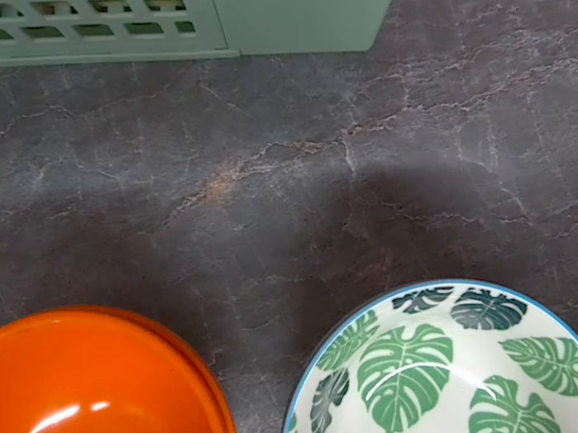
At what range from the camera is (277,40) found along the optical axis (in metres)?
0.25

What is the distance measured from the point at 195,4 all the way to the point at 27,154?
0.355ft

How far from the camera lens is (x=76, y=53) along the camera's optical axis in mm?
255

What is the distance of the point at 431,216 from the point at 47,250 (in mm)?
177

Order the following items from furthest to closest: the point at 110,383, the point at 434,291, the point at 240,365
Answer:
the point at 240,365, the point at 110,383, the point at 434,291

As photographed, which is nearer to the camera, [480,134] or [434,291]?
[434,291]

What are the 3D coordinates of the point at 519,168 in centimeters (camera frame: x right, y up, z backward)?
(11.2, 2.2, -26.3)

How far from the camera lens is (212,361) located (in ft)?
0.84

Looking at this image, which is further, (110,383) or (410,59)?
(410,59)

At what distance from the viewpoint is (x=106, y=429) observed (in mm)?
227

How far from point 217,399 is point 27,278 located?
0.12m

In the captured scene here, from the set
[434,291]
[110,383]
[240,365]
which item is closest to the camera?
[434,291]

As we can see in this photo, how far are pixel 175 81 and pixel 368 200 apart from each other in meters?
0.10

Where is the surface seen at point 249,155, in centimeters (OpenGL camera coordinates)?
(-1.8, 2.6, -26.3)

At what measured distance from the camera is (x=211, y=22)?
230mm

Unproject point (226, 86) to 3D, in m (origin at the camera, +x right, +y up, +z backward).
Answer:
(-0.028, 0.057, -0.265)

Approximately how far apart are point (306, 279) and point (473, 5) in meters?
0.15

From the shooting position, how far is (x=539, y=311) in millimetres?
191

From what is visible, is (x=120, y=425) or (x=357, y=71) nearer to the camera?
(x=120, y=425)

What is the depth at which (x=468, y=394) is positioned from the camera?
0.23 metres

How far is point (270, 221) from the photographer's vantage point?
261 mm

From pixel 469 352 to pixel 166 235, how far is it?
14.3 centimetres

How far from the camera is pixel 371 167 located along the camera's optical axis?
10.35 inches
